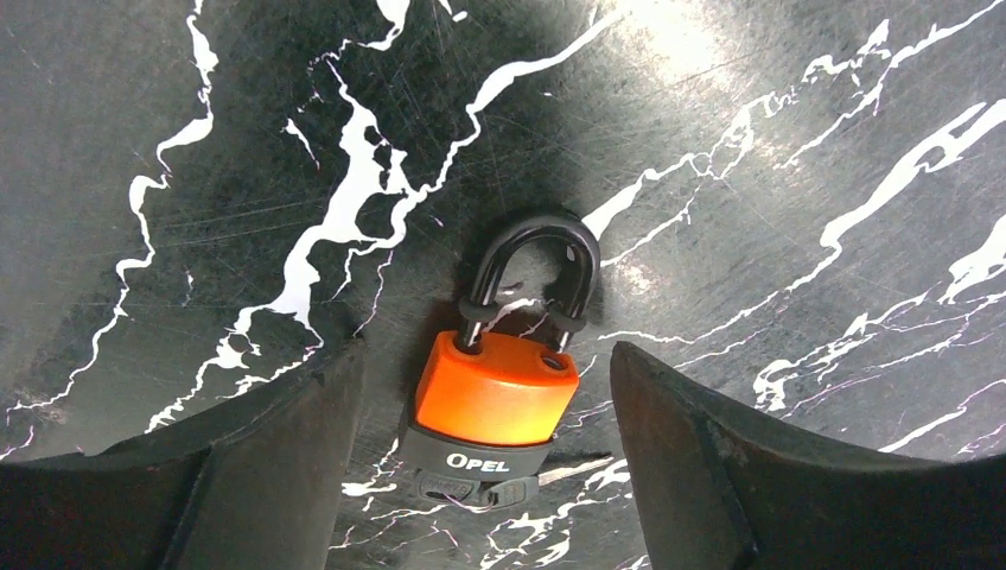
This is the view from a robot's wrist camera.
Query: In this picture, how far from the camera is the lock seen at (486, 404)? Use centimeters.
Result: 14.0 cm.
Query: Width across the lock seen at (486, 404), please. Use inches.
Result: 1.6 in.
